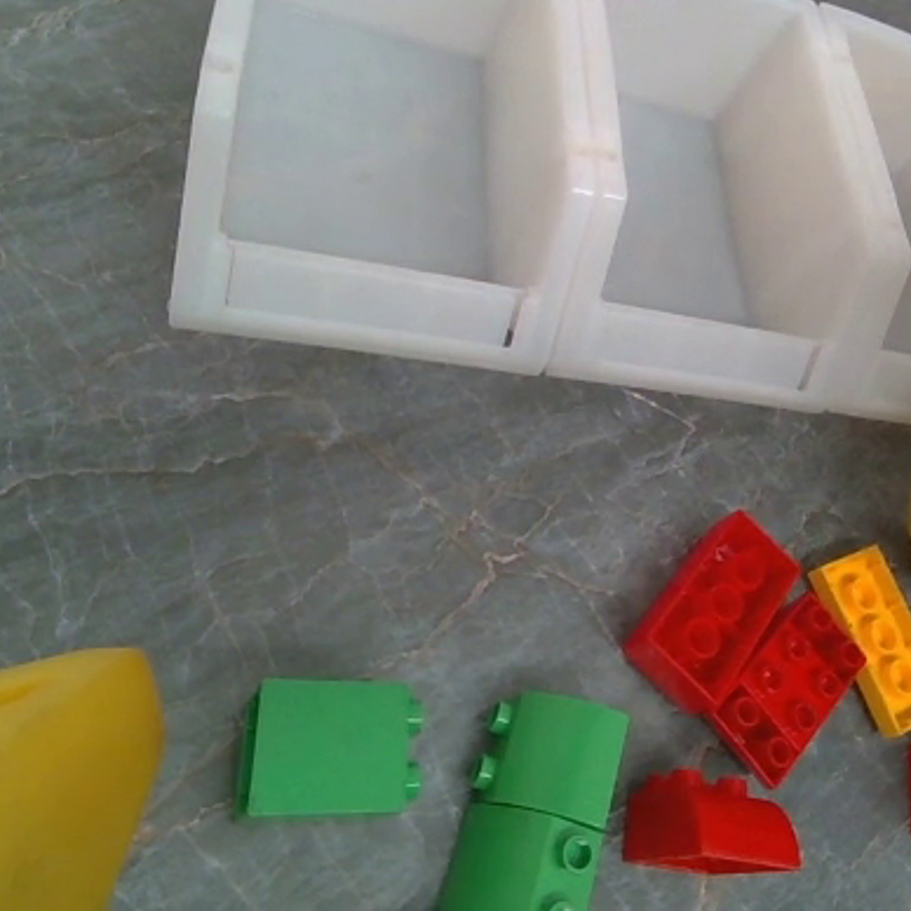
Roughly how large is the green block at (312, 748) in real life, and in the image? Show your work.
True size ≈ 4.1 cm
Opposite edges: (243, 747), (408, 751)
Apparent size = √((408 - 243)² + (751 - 747)²) = 165 px
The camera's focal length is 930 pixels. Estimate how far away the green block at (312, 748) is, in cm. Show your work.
Depth = focal length × true size / apparent size = 930 × 4.1 / 165 = 23.1 cm
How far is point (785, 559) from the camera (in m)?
0.329
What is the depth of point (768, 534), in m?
0.360
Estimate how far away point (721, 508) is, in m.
0.357
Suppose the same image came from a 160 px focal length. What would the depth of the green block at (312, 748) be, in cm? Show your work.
Depth = focal length × true size / apparent size = 160 × 4.1 / 165 = 4.0 cm
